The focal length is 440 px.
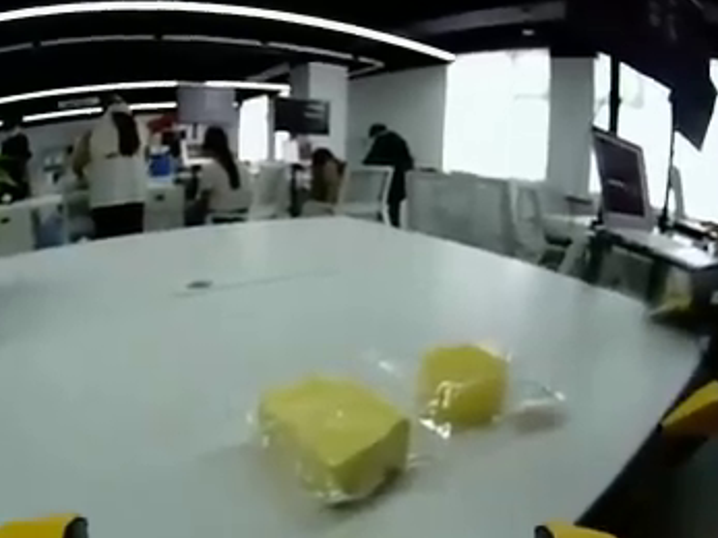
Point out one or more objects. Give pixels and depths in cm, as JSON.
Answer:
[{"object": "square yellow block", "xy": [336, 433], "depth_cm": 25.4}, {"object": "round yellow block", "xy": [464, 381], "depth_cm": 33.4}, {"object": "large white oval table", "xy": [42, 402], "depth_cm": 30.6}]

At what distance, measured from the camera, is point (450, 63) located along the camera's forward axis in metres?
5.52

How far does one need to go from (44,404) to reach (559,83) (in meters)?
5.45

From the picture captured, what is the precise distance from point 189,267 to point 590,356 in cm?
66.8

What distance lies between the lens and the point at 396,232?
119.7 cm

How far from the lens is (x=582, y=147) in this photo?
4.35 metres

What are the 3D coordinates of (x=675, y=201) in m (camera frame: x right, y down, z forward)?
(1.440, -0.352, 1.593)

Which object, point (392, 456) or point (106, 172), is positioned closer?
point (392, 456)

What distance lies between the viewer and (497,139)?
5.18 metres

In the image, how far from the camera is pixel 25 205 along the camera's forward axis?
2.39 metres

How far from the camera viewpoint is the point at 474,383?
33.4 cm

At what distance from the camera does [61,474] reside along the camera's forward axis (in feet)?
0.74

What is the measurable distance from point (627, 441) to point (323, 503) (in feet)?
0.88

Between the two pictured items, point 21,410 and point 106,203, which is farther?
point 106,203

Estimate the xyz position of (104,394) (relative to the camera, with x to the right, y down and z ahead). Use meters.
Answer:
(-0.228, 0.109, 0.335)

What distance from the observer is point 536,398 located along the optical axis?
37.7cm

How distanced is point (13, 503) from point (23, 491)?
1.4 cm
